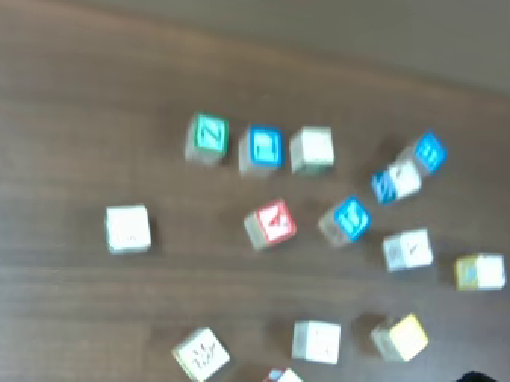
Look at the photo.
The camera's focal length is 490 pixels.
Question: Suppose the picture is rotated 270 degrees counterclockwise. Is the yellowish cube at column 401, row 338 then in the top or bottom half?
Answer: Bottom.

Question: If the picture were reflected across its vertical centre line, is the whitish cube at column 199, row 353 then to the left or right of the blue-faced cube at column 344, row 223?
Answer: Right.

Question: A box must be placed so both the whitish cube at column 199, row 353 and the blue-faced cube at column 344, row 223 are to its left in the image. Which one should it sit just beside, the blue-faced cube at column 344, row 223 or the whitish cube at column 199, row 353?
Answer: The blue-faced cube.

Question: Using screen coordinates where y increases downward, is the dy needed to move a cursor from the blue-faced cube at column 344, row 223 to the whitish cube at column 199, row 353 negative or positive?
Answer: Positive.

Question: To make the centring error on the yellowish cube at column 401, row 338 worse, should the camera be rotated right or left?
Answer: Left.

